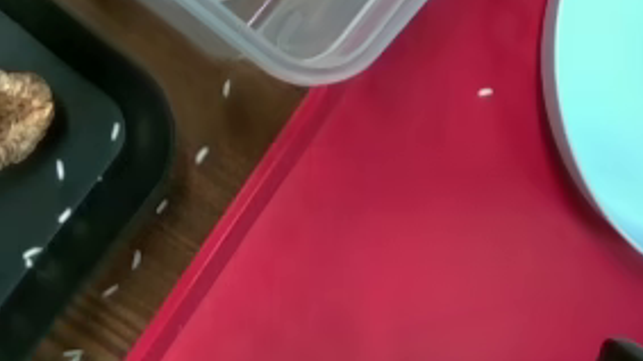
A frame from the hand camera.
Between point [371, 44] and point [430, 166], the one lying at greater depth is point [430, 166].
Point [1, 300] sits 24 cm from the camera.
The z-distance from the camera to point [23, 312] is 24 cm.
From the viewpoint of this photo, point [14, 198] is 24 cm away.
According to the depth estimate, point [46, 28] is 23 cm from the camera.
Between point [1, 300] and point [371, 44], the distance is 15 cm.
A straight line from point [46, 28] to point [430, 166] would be 15 cm long.
